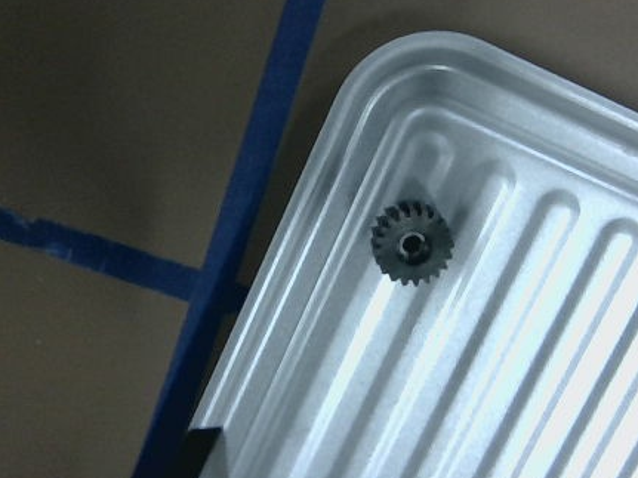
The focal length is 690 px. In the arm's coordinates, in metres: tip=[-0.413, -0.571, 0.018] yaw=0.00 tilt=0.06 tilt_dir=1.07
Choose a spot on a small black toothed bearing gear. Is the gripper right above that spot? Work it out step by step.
Small black toothed bearing gear: pixel (412, 240)
Spot straight below the gripper: (417, 382)
Gap right in the image: about -0.001 m
Gap up in the image: about 0.043 m
Image right, in the arm's axes = (cos(yaw), sin(yaw)) = (cos(0.00), sin(0.00)) = (1.000, 0.000)
Image up, in the arm's axes = (-sin(yaw), cos(yaw)) = (0.000, 1.000)
Move = gap right * image right + gap up * image up = -0.001 * (1.000, 0.000) + 0.043 * (0.000, 1.000) = (-0.001, 0.043) m
New position = tip + move = (-0.413, -0.571) + (-0.001, 0.043) = (-0.414, -0.528) m
Length of the move = sqrt((-0.001)^2 + 0.043^2) = 0.043 m
Lined up (within 0.02 m)? 0.043 >= 0.02, so no
